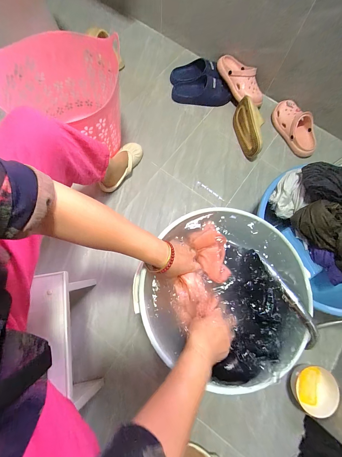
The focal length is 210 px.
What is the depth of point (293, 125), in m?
0.907
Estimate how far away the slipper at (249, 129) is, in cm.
91.1
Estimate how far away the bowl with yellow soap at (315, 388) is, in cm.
65.0
